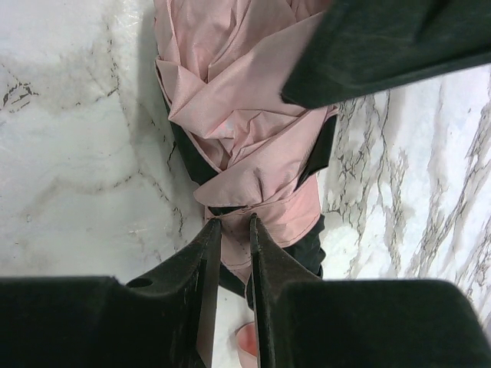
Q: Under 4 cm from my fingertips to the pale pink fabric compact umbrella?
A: No
